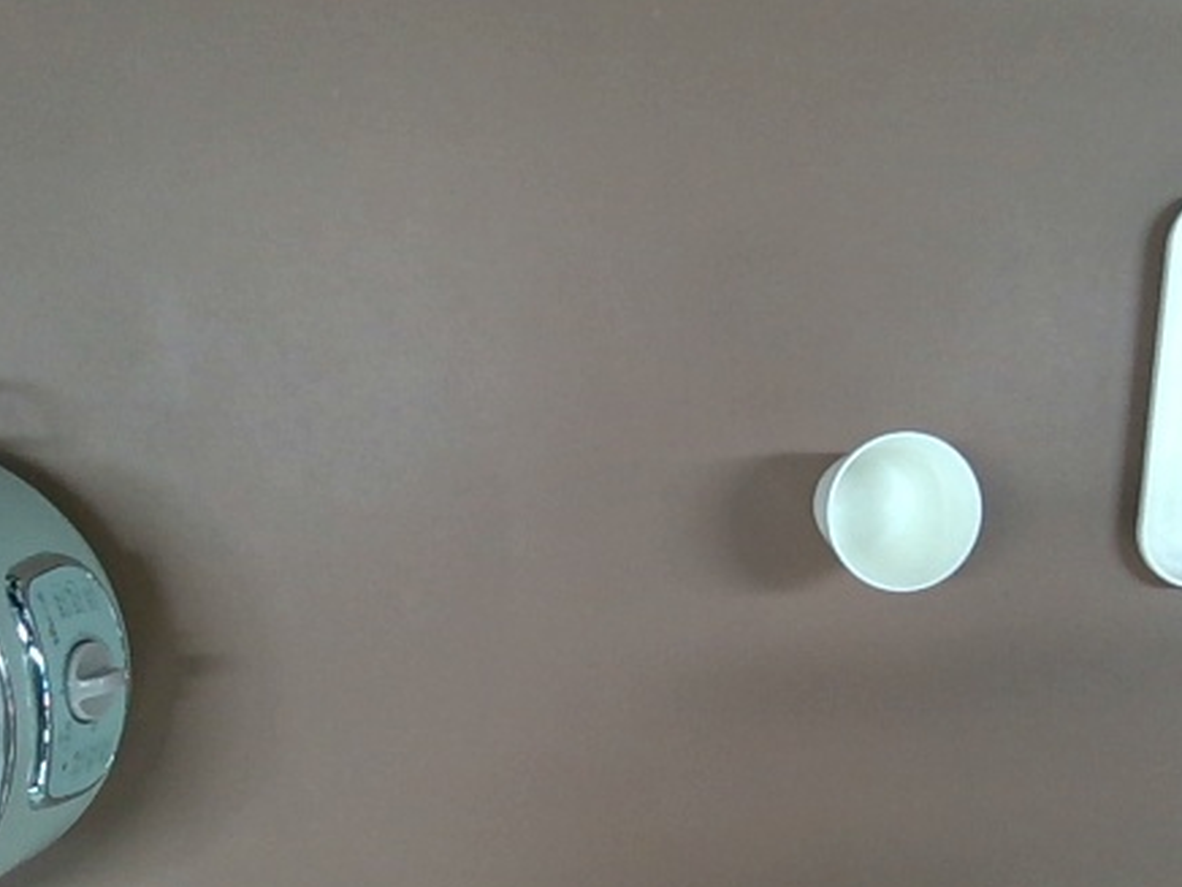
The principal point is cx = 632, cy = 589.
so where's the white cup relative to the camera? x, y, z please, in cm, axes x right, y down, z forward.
(15.0, -4.9, 59.2)
